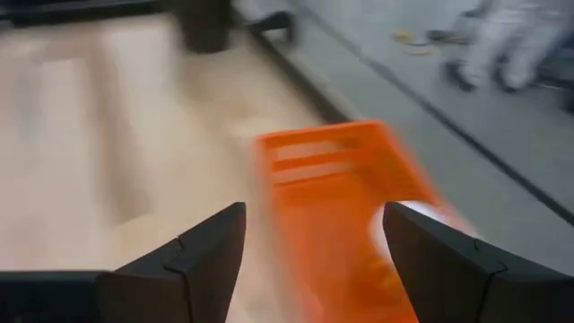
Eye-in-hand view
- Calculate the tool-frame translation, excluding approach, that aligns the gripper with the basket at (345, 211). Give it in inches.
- right by 1.5 in / down by 2.8 in
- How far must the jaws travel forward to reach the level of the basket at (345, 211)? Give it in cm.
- 12.3 cm
